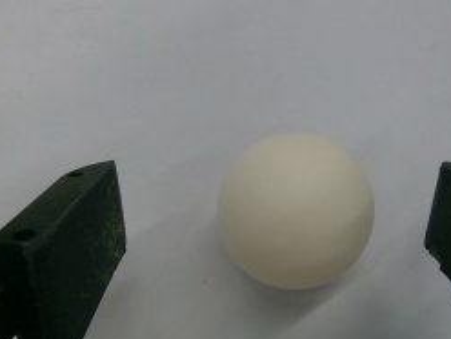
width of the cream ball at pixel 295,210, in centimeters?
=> 3.7 centimeters
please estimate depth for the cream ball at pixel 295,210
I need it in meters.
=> 0.086 meters
